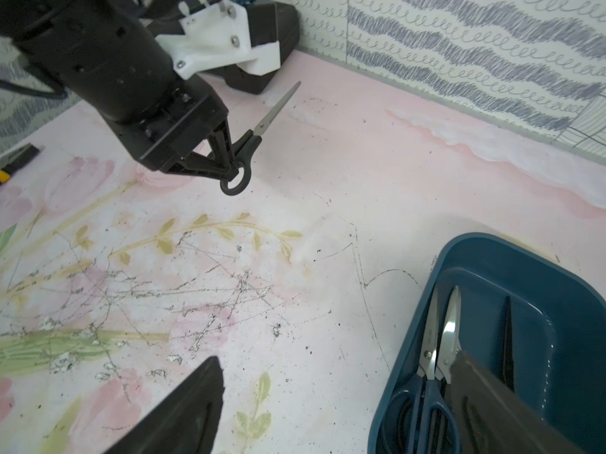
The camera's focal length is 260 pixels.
**Question:** In the approach direction, what's the distance between the fingertips and the blue storage box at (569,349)? No need to be exact.
**Answer:** Around 5 inches forward.

**Question:** What's the lateral misalignment of the blue storage box relative to the jaws? No need to be exact.
**Answer:** Should be 9 inches right.

